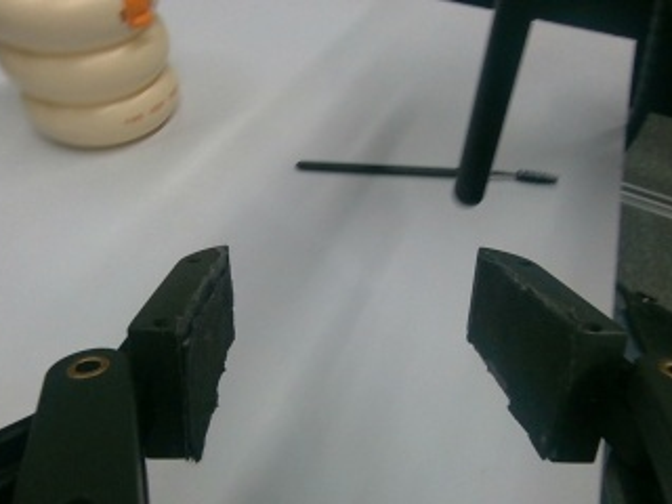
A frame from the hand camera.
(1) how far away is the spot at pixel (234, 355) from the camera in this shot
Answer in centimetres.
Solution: 21.4 centimetres
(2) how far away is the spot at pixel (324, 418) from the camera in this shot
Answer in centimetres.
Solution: 19.9 centimetres
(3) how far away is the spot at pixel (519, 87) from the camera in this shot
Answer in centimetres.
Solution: 37.9 centimetres
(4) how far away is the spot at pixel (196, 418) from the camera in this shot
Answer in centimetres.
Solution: 7.4 centimetres
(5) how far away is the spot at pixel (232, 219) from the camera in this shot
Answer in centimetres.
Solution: 26.6 centimetres
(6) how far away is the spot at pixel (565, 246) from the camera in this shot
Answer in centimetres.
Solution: 27.4 centimetres
